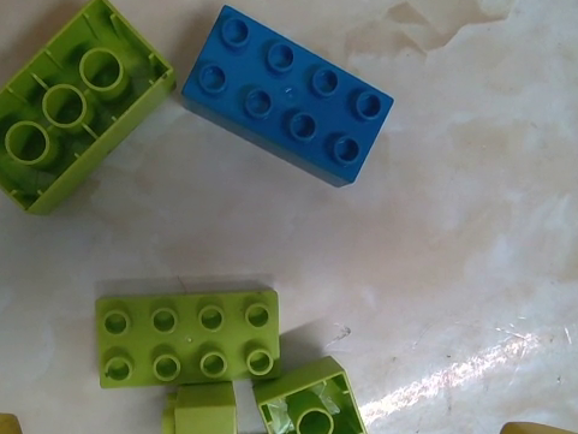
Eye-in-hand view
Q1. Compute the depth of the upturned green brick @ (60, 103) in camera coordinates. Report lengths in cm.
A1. roughly 14.8 cm

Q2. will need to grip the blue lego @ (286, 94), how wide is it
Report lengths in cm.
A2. roughly 3.4 cm

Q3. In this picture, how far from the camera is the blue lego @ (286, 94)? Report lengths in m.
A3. roughly 0.152 m

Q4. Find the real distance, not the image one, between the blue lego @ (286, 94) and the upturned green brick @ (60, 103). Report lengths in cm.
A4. roughly 7.1 cm

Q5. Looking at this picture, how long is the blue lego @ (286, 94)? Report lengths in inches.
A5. roughly 2.5 in

